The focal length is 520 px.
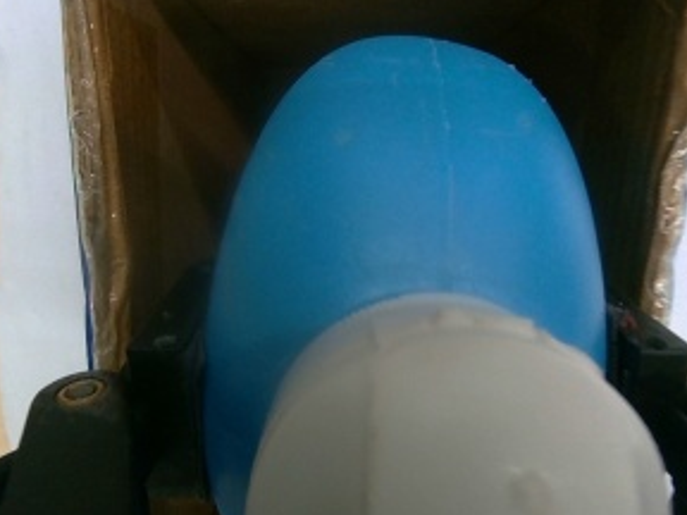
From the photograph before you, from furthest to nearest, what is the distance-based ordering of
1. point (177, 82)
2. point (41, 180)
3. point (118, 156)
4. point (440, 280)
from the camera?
point (41, 180) > point (177, 82) > point (118, 156) > point (440, 280)

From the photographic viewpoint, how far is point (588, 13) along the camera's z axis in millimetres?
114

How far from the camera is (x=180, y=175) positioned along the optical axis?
0.12 meters

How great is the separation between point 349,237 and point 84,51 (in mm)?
52

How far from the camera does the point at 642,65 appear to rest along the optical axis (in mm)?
93

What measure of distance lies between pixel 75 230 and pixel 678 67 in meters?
0.26

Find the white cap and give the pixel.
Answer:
(459,437)

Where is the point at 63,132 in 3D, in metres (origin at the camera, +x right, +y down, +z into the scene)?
(-0.138, -0.062, 0.251)

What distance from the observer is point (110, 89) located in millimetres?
85

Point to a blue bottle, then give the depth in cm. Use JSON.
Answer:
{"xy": [411, 246], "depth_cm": 6.8}

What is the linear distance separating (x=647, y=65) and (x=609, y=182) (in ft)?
0.07

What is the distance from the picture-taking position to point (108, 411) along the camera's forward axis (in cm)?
6.5

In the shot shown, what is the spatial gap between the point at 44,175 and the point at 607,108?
25.4 cm

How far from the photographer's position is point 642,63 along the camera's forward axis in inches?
3.67

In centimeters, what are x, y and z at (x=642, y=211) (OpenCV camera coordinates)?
(5.2, -0.8, 9.1)

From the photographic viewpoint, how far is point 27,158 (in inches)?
9.97

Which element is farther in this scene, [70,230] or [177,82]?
[70,230]

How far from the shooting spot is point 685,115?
0.08m

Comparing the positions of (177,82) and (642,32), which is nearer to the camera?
(642,32)
